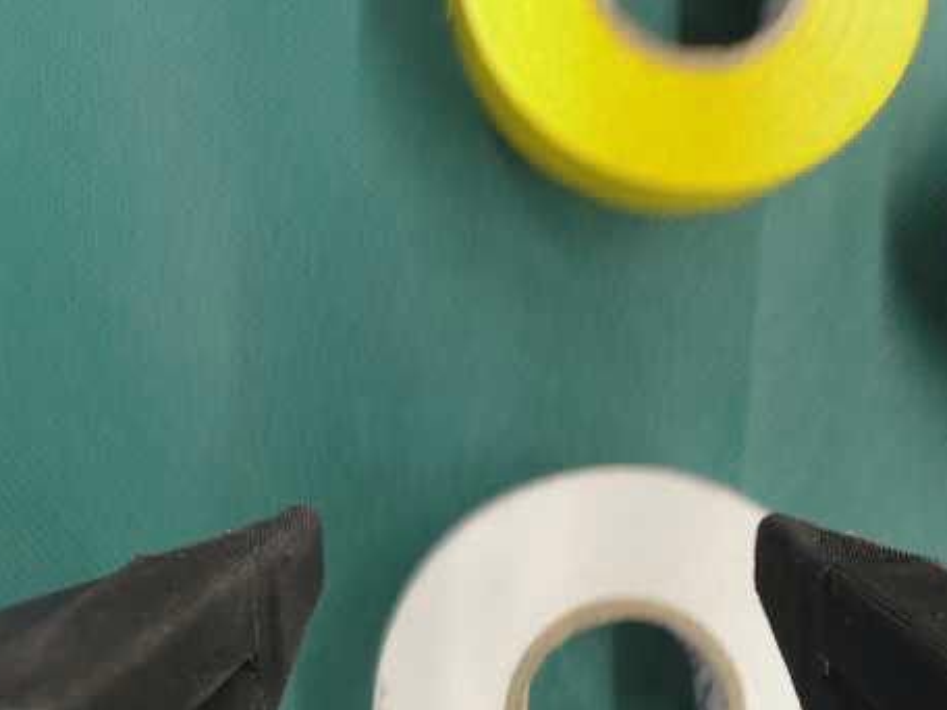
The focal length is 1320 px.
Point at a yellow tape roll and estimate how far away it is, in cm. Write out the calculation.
Location: (646, 123)
Edges: (486, 104), (881, 104)
Size in the image = 881 − 486 = 395 px
Physical size ≈ 6.1 cm
Distance from the camera = focal length × physical size ÷ size in the image = 1320 × 6.1 ÷ 395 = 20.4 cm
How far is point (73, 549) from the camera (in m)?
0.206
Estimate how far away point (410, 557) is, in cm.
21.3
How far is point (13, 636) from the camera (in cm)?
11.6
